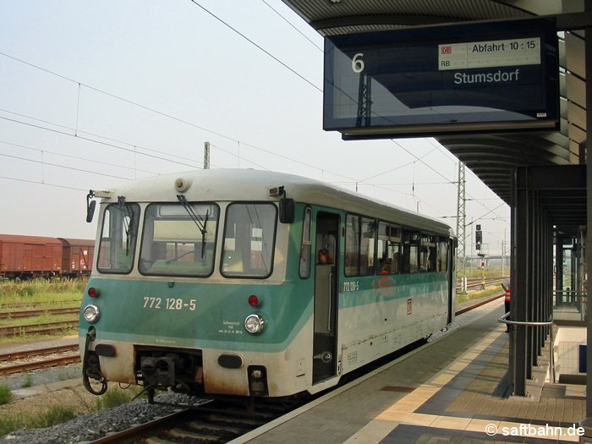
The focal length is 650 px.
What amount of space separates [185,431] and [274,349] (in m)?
1.61

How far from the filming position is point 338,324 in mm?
8750

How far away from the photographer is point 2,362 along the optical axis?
13094mm

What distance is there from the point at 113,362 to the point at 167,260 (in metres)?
1.37

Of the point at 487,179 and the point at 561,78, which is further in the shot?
the point at 487,179

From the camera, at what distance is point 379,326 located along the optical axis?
35.1 ft

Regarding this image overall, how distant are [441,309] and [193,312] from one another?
9.93m

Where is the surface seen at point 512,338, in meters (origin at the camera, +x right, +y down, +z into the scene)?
(2.87, 1.55, 8.60)

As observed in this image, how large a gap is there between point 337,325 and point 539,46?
4.36 metres

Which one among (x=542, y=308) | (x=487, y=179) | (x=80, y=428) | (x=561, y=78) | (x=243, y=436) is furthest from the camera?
(x=487, y=179)

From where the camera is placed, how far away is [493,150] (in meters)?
12.4

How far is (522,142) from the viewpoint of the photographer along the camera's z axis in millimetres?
11352

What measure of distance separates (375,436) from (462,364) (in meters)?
5.41

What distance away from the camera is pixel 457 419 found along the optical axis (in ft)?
23.9

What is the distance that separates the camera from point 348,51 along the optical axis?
21.9 feet

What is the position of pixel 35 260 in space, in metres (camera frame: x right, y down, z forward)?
(-16.22, 2.42, 40.31)

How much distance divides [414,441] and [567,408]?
8.64 feet

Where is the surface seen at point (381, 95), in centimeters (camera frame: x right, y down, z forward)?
(86, -126, 650)

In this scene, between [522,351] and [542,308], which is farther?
[542,308]

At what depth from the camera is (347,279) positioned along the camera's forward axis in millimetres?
9117

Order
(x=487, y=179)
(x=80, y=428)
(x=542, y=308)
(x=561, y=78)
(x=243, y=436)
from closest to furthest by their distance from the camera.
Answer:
(x=243, y=436)
(x=80, y=428)
(x=561, y=78)
(x=542, y=308)
(x=487, y=179)

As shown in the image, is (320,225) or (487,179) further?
(487,179)

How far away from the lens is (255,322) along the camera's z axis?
7270 mm
